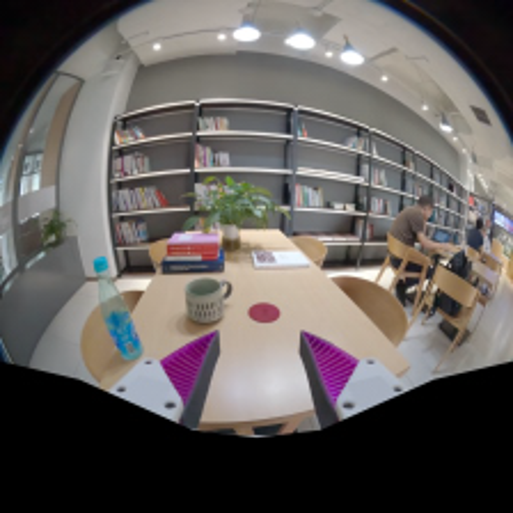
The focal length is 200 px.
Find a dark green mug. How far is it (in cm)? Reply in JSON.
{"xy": [207, 298], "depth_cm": 45.3}
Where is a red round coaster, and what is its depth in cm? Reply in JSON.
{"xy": [264, 314], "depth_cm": 53.2}
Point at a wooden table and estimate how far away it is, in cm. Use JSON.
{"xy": [264, 367], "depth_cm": 36.2}
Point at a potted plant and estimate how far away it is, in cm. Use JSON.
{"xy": [230, 207], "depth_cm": 86.3}
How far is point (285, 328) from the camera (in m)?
0.482
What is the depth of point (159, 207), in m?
2.051
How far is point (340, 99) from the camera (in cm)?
196.6
